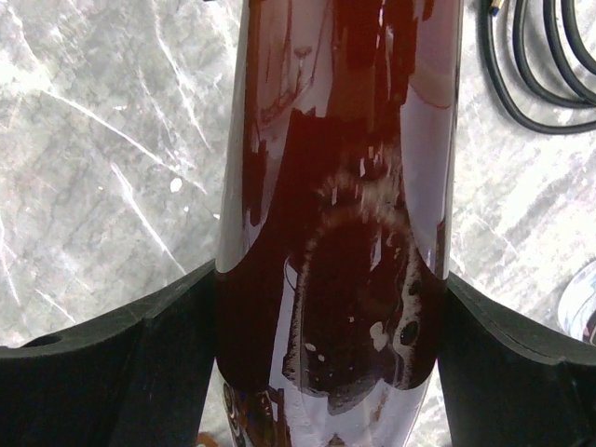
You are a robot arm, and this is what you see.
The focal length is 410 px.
<question>please estimate depth for point 112,421
a. 14.4 cm
b. 4.5 cm
c. 8.0 cm</question>
<answer>c. 8.0 cm</answer>
<question>please estimate depth for point 273,384
a. 20.7 cm
b. 5.0 cm
c. 10.1 cm
d. 42.3 cm</question>
<answer>c. 10.1 cm</answer>
<question>please estimate depth for point 385,317
a. 4.6 cm
b. 2.2 cm
c. 1.1 cm
d. 9.4 cm</question>
<answer>d. 9.4 cm</answer>
<question>please estimate depth for point 324,93
a. 2.1 cm
b. 15.5 cm
c. 7.9 cm
d. 4.0 cm</question>
<answer>c. 7.9 cm</answer>
